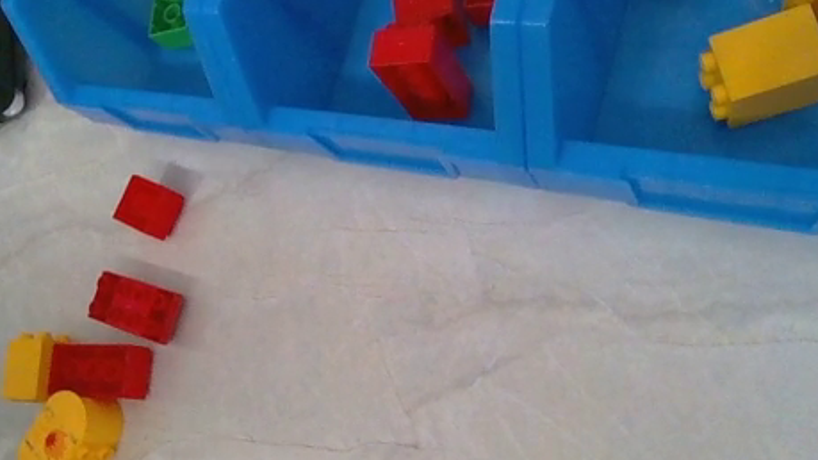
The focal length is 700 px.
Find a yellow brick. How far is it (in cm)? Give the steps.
Position in the image: (767, 68)
Opposite edges: (751, 24), (782, 113)
Size in pixels = √((782 - 751)² + (113 - 24)²) = 94 px
True size ≈ 4.1 cm
Depth = focal length × true size / size in pixels = 700 × 4.1 / 94 = 30.5 cm
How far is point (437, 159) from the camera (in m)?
0.33
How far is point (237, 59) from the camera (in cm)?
33.7
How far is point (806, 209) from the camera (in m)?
0.26
